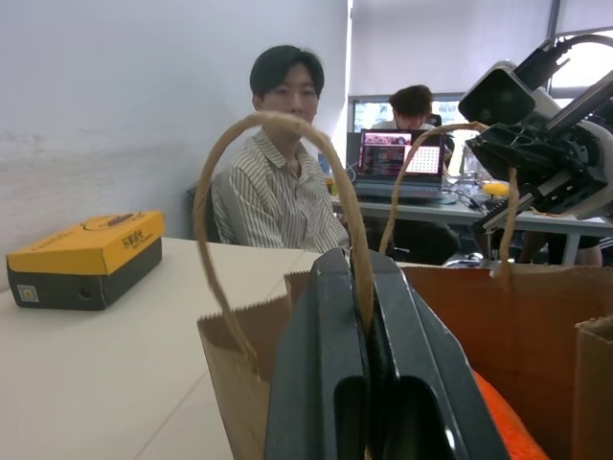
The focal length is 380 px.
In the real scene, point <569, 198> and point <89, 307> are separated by 59 cm, point to point.
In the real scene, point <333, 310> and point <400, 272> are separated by 2 cm, point to point.
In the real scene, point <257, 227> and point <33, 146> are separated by 49 cm, point to point.
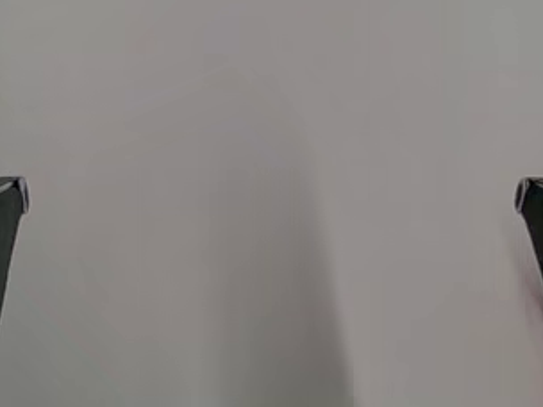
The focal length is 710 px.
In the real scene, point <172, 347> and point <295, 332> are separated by 3 cm, point to point.
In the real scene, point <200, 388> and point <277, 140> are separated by 6 cm, point to point.
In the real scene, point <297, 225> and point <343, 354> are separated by 3 cm, point to point.
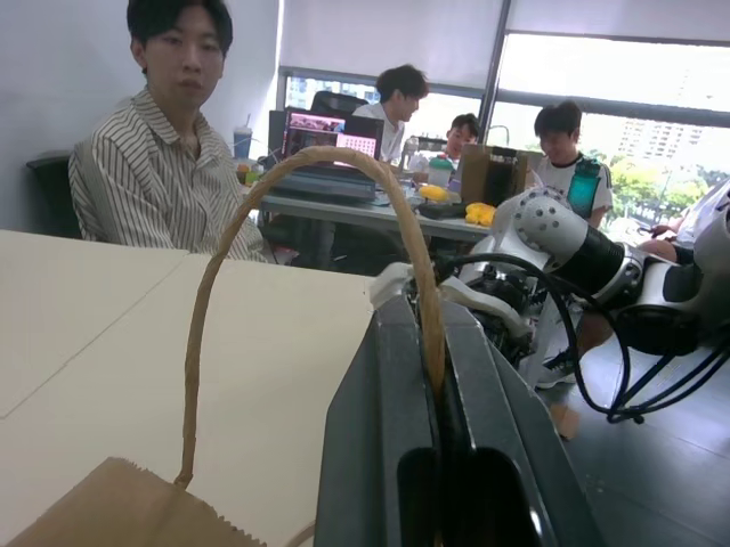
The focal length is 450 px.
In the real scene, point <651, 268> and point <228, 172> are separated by 89 cm, point to point.
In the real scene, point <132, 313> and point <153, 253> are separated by 28 cm, point to point.
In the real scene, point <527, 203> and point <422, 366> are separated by 36 cm, point to point.
